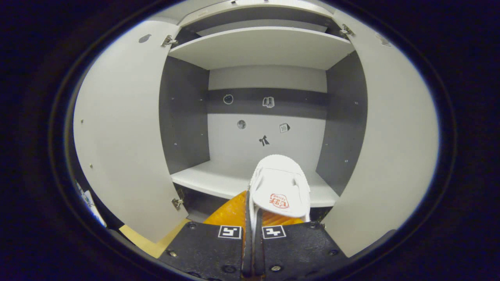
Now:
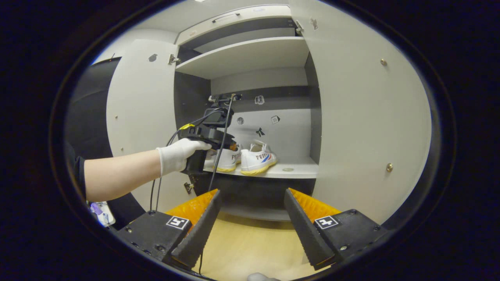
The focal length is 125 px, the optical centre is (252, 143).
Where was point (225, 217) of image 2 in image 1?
hidden
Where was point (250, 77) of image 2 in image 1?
[260, 73]
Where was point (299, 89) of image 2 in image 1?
[316, 96]
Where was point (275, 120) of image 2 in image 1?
[284, 128]
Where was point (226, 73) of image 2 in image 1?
[231, 65]
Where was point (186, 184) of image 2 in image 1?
[174, 200]
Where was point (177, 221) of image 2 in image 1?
on the gripper
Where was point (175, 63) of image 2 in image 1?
[171, 45]
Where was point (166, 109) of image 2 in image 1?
[148, 106]
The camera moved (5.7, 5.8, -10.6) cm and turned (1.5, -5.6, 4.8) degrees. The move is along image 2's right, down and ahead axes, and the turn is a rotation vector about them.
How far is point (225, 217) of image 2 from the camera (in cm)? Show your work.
Same point in image 1: hidden, so can't triangulate
Estimated depth ≈ 49.2 cm
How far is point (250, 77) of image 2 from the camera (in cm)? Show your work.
Same point in image 1: (260, 73)
Lens distortion: too large to triangulate
Estimated depth ≈ 54.5 cm
